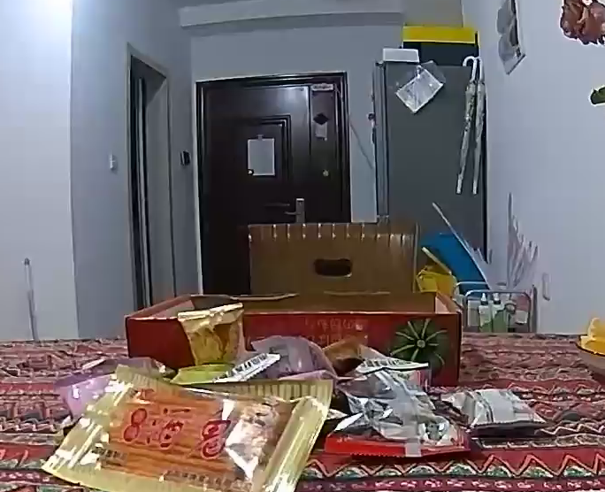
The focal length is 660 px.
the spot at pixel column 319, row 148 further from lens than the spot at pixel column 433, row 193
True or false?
True

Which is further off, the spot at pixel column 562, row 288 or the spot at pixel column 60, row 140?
The spot at pixel column 60, row 140 is further away.

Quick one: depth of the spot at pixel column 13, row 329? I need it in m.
3.03 metres or so.

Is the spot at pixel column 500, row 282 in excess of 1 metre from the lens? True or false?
True

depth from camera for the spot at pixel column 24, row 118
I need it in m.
3.01 metres, roughly.

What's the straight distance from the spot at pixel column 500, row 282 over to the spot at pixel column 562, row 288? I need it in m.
Roughly 0.94 metres.

